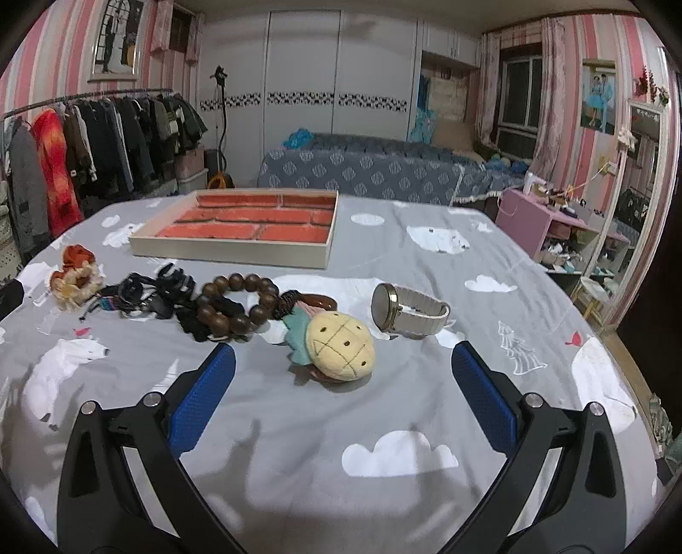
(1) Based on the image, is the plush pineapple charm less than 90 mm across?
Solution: yes
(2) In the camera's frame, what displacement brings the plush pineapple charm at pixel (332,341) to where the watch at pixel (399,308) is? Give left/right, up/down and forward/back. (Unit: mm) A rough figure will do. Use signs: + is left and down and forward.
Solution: (-58, -15, +53)
